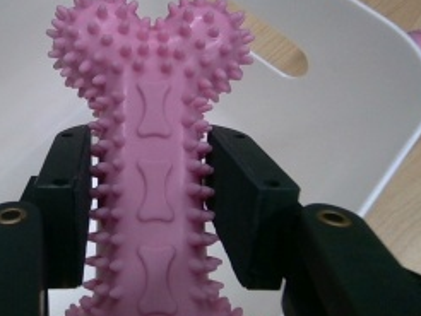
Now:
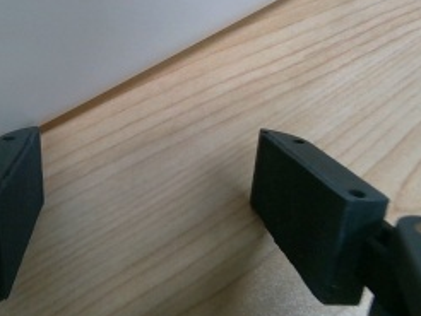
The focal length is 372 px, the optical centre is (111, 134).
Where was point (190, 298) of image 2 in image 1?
out of view
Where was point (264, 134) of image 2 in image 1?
on the gripper
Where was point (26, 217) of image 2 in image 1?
on the gripper
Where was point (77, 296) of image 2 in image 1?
out of view
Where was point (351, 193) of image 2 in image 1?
on the gripper
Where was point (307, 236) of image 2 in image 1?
on the gripper
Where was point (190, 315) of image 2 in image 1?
out of view
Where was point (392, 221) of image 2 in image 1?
on the gripper
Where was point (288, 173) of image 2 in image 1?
on the gripper
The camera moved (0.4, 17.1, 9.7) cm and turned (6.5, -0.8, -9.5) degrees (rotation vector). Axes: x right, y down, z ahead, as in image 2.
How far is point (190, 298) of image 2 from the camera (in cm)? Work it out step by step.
Same point in image 1: out of view, so can't triangulate
Depth ≈ 9.3 cm
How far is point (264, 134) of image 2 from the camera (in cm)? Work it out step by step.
Same point in image 1: it moves with the camera, so can't triangulate
Depth ≈ 8.8 cm
